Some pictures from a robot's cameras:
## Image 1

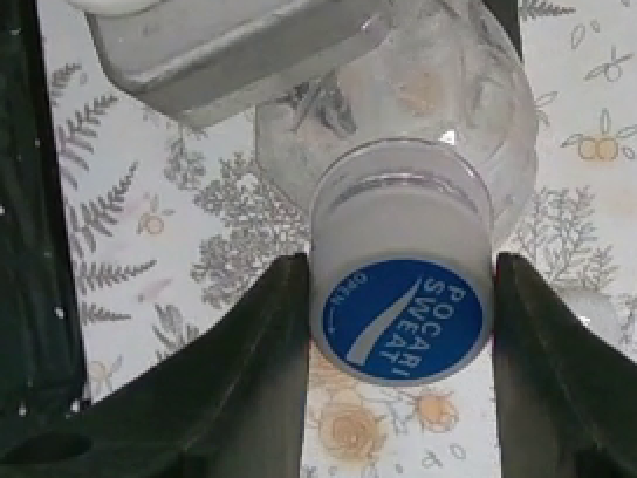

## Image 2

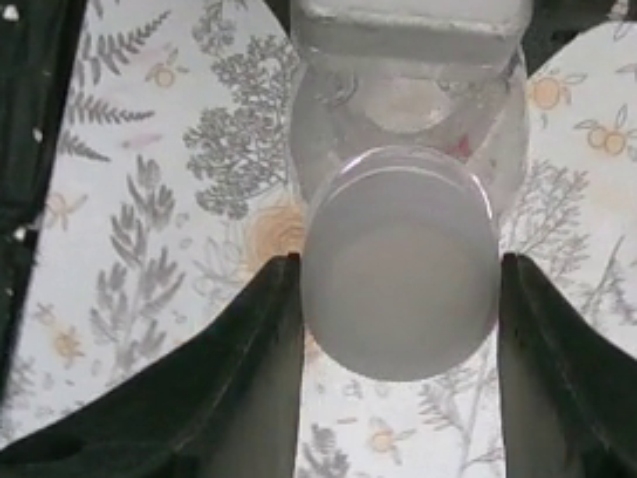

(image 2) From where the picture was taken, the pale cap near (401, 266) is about 15.1 centimetres away.
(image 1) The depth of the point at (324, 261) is 14.1 centimetres.
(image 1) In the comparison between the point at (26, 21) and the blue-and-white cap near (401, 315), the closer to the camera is the blue-and-white cap near (401, 315).
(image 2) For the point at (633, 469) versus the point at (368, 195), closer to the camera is the point at (633, 469).
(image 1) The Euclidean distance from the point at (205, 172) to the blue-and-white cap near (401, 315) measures 26.4 centimetres.
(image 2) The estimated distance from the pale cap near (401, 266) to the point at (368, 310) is 1.0 centimetres.
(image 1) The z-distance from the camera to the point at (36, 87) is 39.7 centimetres.
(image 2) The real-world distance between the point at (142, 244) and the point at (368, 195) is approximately 27.4 centimetres.
